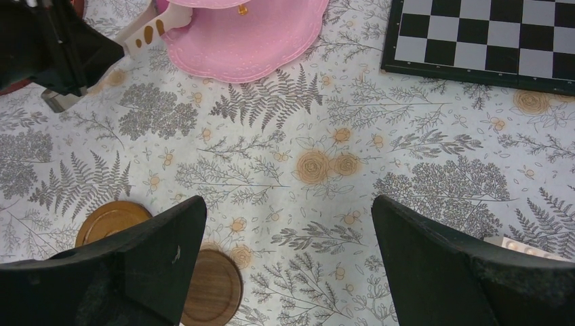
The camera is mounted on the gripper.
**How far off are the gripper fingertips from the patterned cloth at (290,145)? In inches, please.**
9.3 inches

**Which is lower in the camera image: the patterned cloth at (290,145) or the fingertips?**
the fingertips

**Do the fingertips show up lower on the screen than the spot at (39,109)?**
yes

